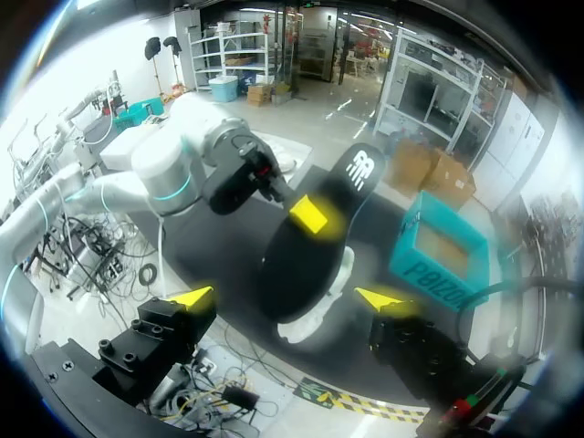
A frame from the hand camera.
**What depth would a depth sensor at the camera report for the surface at <321, 170>? Roughly is fine. Don't use digits.**
eighty-three centimetres

**What depth would a depth sensor at the camera report for the surface at <265, 338>? Roughly is fine. Don't use digits.**
forty-four centimetres

**What depth would a depth sensor at the camera report for the surface at <155, 257>? Roughly is fine. Don't use digits.**
one hundred thirty-three centimetres

**What depth would a depth sensor at the camera report for the surface at <256, 121>? Roughly is fine. Don't use digits.**
two hundred sixty-five centimetres

**What depth would a depth sensor at the camera report for the surface at <319, 102>? Roughly is fine. Don't use digits.**
three hundred twenty-four centimetres

